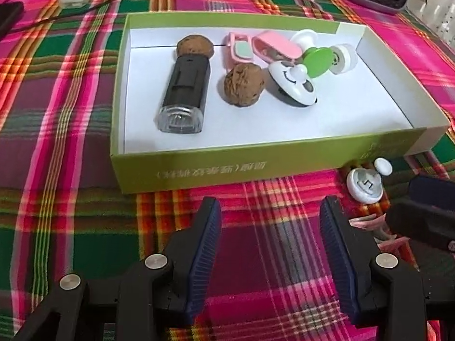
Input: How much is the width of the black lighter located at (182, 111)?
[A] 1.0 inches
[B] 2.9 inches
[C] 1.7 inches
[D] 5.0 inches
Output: A
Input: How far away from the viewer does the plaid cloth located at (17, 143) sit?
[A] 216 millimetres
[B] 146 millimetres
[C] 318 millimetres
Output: B
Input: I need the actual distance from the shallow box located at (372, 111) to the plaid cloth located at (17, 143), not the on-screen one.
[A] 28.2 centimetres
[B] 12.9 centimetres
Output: A
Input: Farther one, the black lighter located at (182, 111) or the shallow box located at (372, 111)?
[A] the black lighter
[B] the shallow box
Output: B
